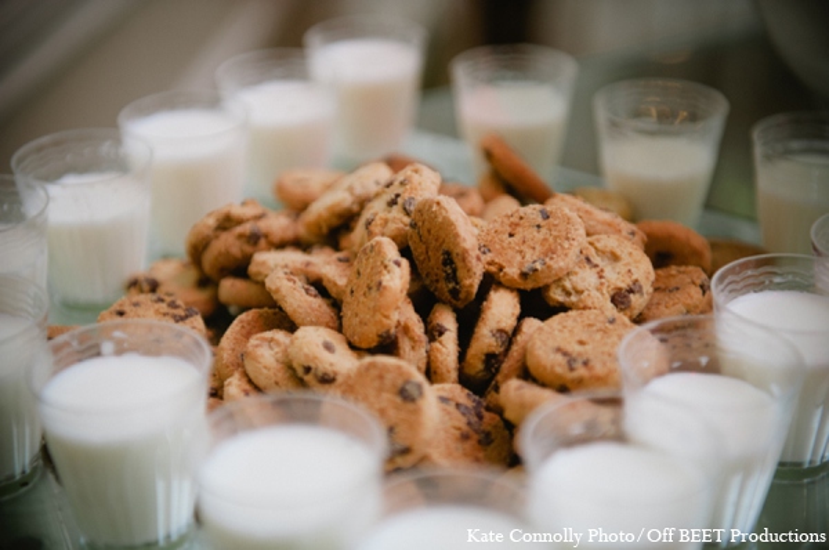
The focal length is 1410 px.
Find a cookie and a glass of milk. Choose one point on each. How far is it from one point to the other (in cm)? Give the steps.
Cookie: pixel (395, 405), depth ~ 50.3 cm
Glass of milk: pixel (720, 398), depth ~ 52.3 cm
Difference in the image plane ~ 12.0 cm
Depth difference = 52.3 - 50.3 = 2.0 cm
Distance = sqrt(difference in the image plane**2 + depth difference**2) = sqrt(12.0**2 + 2.0**2) = 12.2 cm
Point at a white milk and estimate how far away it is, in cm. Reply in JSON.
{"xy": [734, 437], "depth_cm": 49.9}
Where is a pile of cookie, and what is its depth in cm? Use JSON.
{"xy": [426, 296], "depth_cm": 59.5}
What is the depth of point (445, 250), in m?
0.571
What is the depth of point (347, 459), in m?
0.473
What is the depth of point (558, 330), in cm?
55.8
